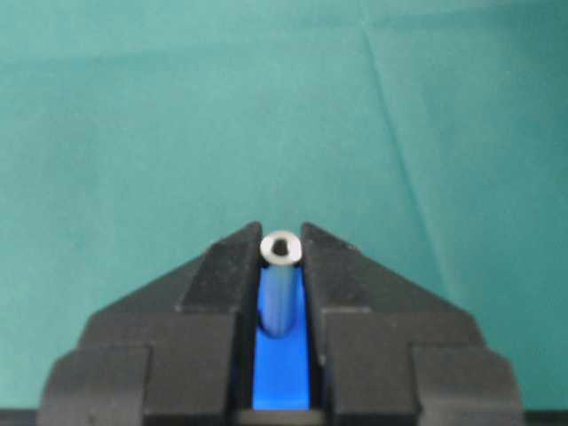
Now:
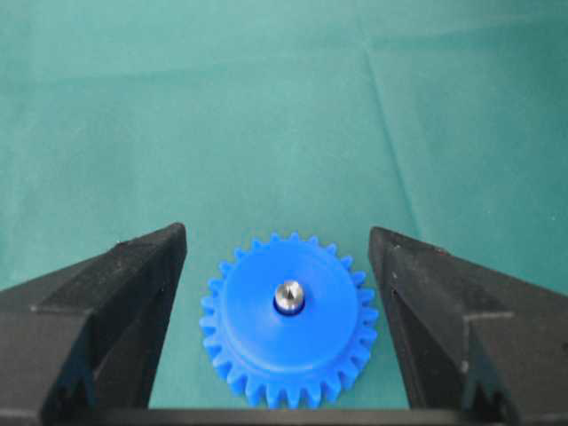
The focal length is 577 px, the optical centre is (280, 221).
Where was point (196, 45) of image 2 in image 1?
[173, 24]
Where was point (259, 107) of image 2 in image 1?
[244, 93]
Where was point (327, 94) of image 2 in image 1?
[321, 78]
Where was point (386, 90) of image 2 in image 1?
[388, 73]
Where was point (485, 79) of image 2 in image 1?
[499, 61]
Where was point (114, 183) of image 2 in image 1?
[76, 178]
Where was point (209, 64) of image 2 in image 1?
[187, 45]
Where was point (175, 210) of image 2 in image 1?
[146, 210]
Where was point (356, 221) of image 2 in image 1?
[355, 221]
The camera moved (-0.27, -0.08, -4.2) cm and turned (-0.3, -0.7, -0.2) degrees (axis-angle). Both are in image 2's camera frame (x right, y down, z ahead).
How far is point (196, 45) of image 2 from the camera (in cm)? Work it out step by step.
In image 1: (173, 24)
Lens distortion: small
Without the rotation = (173, 24) rotated by (0.3, 0.7, 0.2) degrees = (181, 21)
Shift in y = 21 − 45 = -24 px
Pixels from centre = 21 − 221 = -200 px
Depth = (focal length × move down − pixels from centre × move ahead) / shift = (577 × (-0.08) − (-200) × (-4.2)) / (-24) = (-46.16 − 840) / (-24) = -886.16 / (-24) = 36.9 cm
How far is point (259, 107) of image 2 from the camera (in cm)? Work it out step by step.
In image 1: (244, 93)
Lens distortion: small
Without the rotation = (244, 93) rotated by (0.3, 0.7, 0.2) degrees = (251, 90)
Shift in y = 90 − 107 = -17 px
Pixels from centre = 90 − 221 = -131 px
Depth = (focal length × move down − pixels from centre × move ahead) / shift = (577 × (-0.08) − (-131) × (-4.2)) / (-17) = (-46.16 − 550.2) / (-17) = -596.36 / (-17) = 35.1 cm
